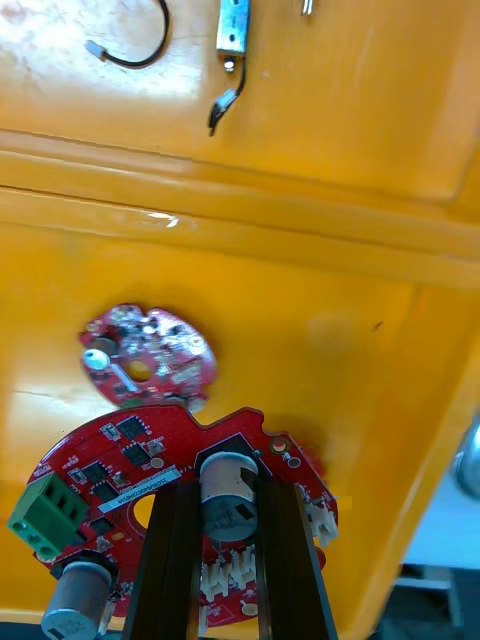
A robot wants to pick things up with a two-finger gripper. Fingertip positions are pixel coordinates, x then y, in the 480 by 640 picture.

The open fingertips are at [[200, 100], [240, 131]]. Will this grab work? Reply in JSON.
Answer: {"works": true}

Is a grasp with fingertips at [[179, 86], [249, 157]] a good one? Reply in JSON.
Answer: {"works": true}

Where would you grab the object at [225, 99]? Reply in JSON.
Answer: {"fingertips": [[197, 97], [242, 135]]}

